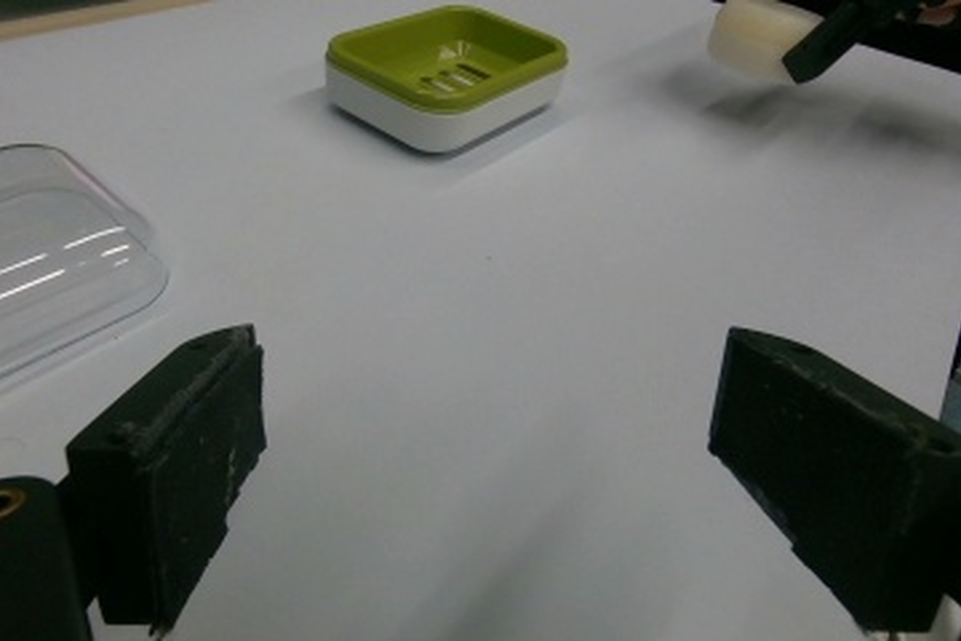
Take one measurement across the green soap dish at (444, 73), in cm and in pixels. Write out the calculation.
Physical size: about 13.8 cm
Edge pixels: (337, 106), (565, 49)
Size in pixels = sqrt((565 - 337)^2 + (106 - 49)^2) = 235 px
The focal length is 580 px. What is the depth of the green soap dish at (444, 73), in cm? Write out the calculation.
Distance from the camera = focal length * physical size / size in pixels = 580 * 13.8 / 235 = 34.1 cm
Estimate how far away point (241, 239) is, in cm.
24.9
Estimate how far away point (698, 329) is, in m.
0.24
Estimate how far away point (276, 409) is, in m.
0.19
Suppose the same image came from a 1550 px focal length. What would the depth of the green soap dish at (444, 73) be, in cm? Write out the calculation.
Distance from the camera = focal length * physical size / size in pixels = 1550 * 13.8 / 235 = 91.0 cm
